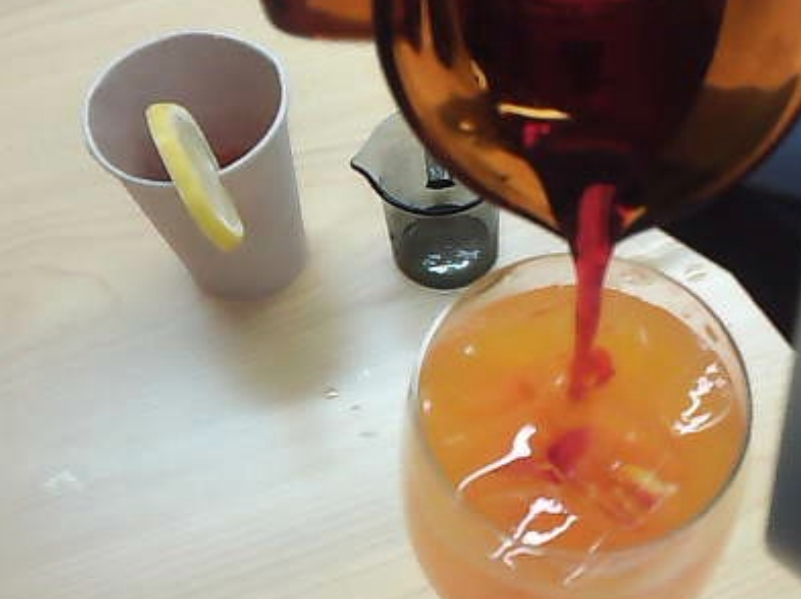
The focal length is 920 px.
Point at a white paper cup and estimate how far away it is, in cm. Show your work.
Pixel: (229, 82)
Endpoints: (175, 33), (207, 290)
Apparent span = √((207 − 175)² + (290 − 33)²) = 259 px
Physical span ≈ 10.5 cm
Distance from the camera = focal length × physical span ÷ apparent span = 920 × 10.5 ÷ 259 = 37.3 cm
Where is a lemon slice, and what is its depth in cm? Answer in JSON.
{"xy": [184, 151], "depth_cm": 30.1}
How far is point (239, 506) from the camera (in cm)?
36.9
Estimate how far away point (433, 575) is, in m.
0.188
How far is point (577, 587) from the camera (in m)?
0.163
